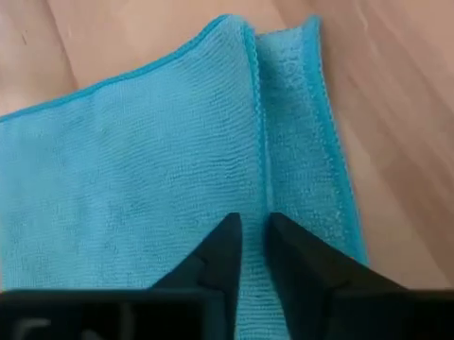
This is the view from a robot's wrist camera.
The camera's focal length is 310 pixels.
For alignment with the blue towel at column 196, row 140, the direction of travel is left.
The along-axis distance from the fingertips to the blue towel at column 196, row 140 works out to 34 mm.
